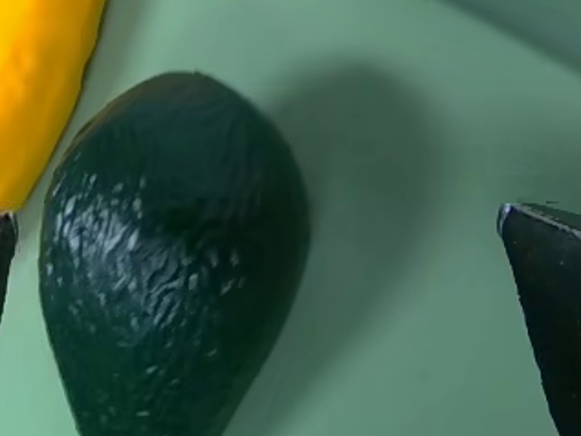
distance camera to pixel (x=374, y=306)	0.16 m
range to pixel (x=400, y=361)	0.16 m
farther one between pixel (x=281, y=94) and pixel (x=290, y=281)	pixel (x=281, y=94)
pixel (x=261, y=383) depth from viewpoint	0.17 m
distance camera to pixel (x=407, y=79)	0.17 m
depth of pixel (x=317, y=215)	0.17 m
